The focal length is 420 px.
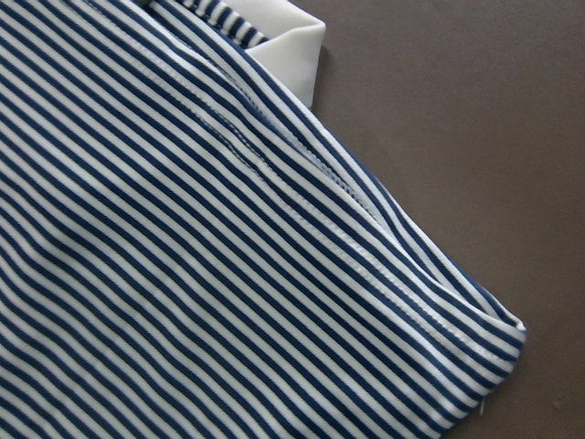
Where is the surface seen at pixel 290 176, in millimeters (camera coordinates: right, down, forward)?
(-1, -17, 173)

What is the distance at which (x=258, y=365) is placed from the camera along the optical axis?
0.17m

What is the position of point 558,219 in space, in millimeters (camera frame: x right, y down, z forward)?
(113, 0, 180)

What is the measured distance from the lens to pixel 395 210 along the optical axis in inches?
6.94

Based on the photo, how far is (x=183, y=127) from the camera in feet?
0.59

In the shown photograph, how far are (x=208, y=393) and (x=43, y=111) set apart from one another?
0.14 metres

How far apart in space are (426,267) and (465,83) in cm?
8.3

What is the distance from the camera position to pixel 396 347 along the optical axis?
167mm

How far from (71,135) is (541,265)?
0.21 meters

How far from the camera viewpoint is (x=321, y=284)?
0.562 feet

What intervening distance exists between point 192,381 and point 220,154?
94 mm

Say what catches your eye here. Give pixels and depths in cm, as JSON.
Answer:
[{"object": "collar", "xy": [288, 50], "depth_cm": 17.3}]

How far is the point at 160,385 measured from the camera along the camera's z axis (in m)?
0.17

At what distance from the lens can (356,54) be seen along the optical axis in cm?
18.8

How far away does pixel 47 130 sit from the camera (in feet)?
0.59
